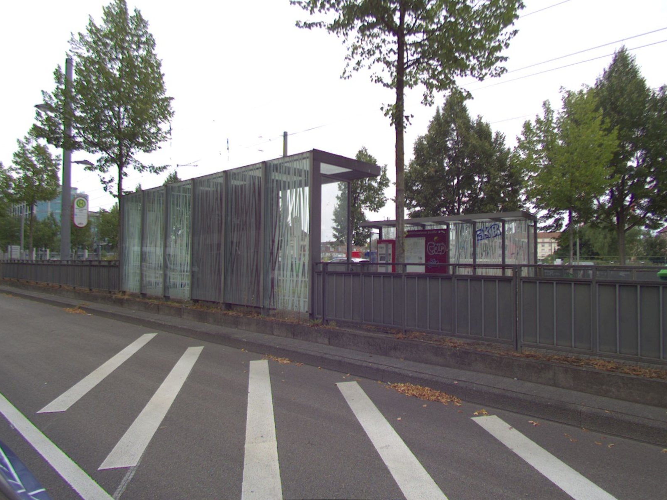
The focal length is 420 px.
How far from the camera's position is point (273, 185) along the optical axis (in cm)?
739

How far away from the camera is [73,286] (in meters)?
13.7

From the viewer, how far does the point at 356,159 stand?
7.38m

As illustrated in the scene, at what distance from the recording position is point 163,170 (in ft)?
41.9

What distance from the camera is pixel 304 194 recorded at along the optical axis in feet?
22.3

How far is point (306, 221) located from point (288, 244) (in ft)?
1.77

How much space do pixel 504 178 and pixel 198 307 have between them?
24.4 meters

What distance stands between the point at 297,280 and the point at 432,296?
248cm

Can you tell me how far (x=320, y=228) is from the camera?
261 inches

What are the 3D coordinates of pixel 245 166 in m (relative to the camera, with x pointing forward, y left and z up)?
(7.82, 1.66, 1.53)

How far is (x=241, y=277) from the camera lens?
26.1 feet

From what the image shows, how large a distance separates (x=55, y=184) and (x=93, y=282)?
29.2 feet

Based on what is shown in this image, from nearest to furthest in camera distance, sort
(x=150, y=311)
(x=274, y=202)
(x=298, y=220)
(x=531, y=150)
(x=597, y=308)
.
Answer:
(x=597, y=308) < (x=298, y=220) < (x=274, y=202) < (x=150, y=311) < (x=531, y=150)

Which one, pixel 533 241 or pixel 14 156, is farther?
pixel 14 156

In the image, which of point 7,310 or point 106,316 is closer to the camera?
point 106,316

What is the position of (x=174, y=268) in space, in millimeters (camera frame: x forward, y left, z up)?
(9517, 3643, -424)

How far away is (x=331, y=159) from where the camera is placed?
6.86 m

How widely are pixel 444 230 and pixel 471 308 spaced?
13.8 m

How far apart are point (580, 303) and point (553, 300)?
245 millimetres

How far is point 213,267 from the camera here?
8474mm

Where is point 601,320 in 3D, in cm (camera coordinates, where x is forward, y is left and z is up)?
(396, -255, -65)

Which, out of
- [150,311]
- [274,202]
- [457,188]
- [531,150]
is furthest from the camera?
[457,188]

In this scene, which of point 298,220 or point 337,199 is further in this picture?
point 337,199
